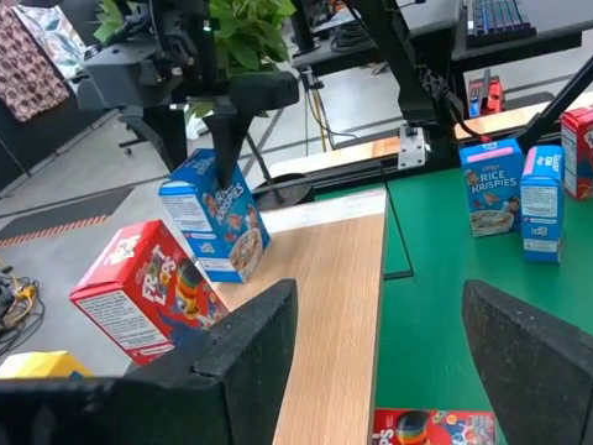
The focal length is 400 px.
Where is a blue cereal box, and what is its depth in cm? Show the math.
Position in the image: (215, 215)
Edges: (186, 161), (253, 271)
Size in pixels = sqrt((253 - 186)^2 + (271 - 161)^2) = 129 px
Physical size: about 12.9 cm
Depth = focal length * physical size / size in pixels = 400 * 12.9 / 129 = 40.0 cm
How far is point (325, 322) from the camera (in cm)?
33.6
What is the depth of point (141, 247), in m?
0.284
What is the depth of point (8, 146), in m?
4.237
